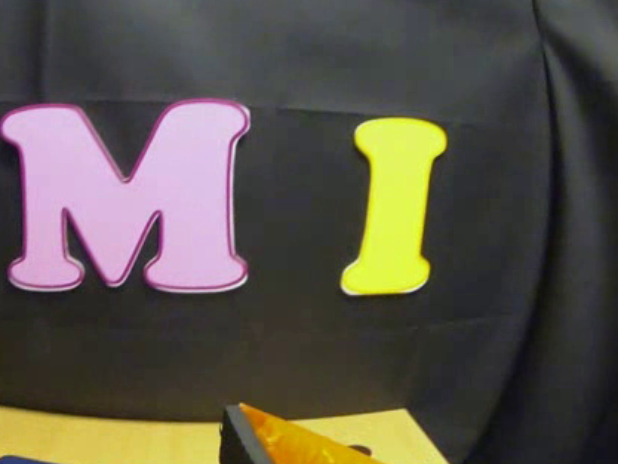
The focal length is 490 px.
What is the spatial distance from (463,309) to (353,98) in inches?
18.67

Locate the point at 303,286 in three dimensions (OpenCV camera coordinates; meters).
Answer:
(-0.007, 0.099, 0.774)

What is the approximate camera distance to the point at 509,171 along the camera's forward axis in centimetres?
85.0

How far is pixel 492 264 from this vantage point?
872 millimetres

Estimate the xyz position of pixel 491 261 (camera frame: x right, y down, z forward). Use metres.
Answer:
(0.360, 0.066, 0.870)

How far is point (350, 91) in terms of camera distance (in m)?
0.735

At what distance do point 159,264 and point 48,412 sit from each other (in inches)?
16.90

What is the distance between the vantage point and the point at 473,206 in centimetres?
83.7

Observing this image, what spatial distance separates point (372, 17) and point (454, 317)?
60.6cm

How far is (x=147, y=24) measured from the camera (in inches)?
24.82

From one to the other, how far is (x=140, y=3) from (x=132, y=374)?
700 millimetres

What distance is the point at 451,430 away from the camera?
3.132ft

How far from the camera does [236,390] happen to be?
80.5cm

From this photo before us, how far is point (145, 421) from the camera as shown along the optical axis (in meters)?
0.806

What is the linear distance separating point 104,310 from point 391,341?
0.511 m

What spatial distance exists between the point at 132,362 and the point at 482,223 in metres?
0.678

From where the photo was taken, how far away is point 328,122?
2.398 feet

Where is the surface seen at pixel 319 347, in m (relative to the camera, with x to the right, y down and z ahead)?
(0.030, 0.223, 0.815)
